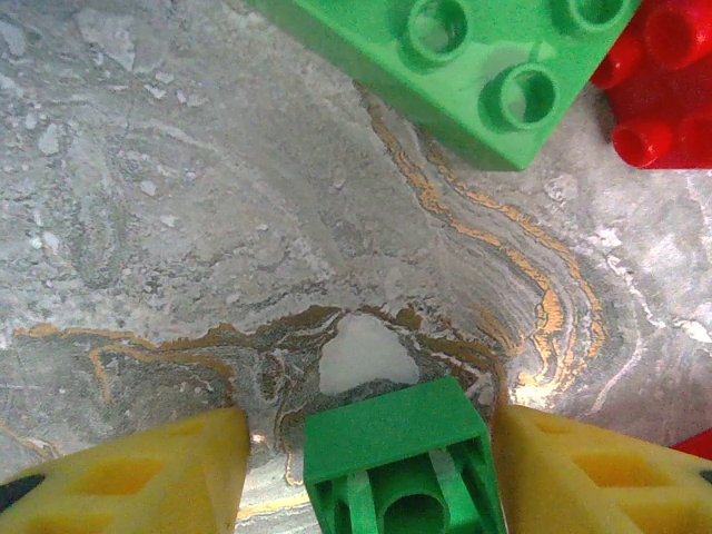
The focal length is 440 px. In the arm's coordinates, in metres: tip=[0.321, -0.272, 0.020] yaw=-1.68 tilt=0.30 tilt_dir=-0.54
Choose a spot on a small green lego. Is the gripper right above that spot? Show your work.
Small green lego: pixel (398, 462)
Where the gripper would land: (367, 431)
Gap right in the image ≈ 0.005 m
Gap up in the image ≈ 0.000 m
Image right, in the arm's axes = (cos(yaw), sin(yaw)) = (cos(-1.68), sin(-1.68)) = (-0.109, -0.994)
Image up, in the arm's axes = (-sin(yaw), cos(yaw)) = (0.994, -0.109)
Move = gap right × image right + gap up × image up = 0.005 × (-0.109, -0.994) + 0.000 × (0.994, -0.109) = (-0.001, -0.005) m
New position = tip + move = (0.321, -0.272) + (-0.001, -0.005) = (0.320, -0.277) m
Length of the move = √((-0.001)² + (-0.005)²) = 0.005 m
Lined up (within 0.02 m)? 0.005 < 0.02, so yes
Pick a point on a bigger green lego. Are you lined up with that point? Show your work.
Bigger green lego: pixel (487, 72)
Where the gripper would land: (367, 431)
Gap right in the image ≈ 0.016 m
Gap up in the image ≈ 0.067 m
Image right, in the arm's axes = (cos(yaw), sin(yaw)) = (cos(-1.68), sin(-1.68)) = (-0.109, -0.994)
Image up, in the arm's axes = (-sin(yaw), cos(yaw)) = (0.994, -0.109)
Move = gap right × image right + gap up × image up = 0.016 × (-0.109, -0.994) + 0.067 × (0.994, -0.109) = (0.065, -0.023) m
New position = tip + move = (0.321, -0.272) + (0.065, -0.023) = (0.386, -0.295) m
Length of the move = √(0.065² + (-0.023)²) = 0.069 m
Lined up (within 0.02 m)? 0.069 ≥ 0.02, so no
